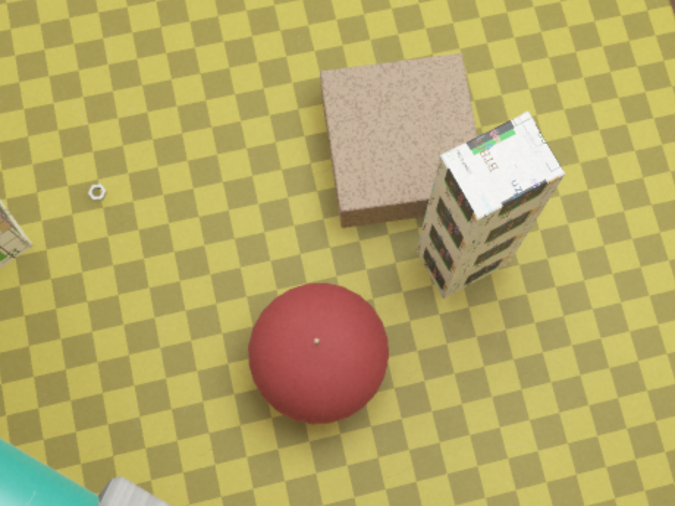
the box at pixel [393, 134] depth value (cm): 69.9
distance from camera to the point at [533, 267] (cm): 72.2
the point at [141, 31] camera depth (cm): 76.2
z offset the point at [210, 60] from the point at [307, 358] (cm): 12.3
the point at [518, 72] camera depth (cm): 75.3
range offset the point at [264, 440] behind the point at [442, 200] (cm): 12.6
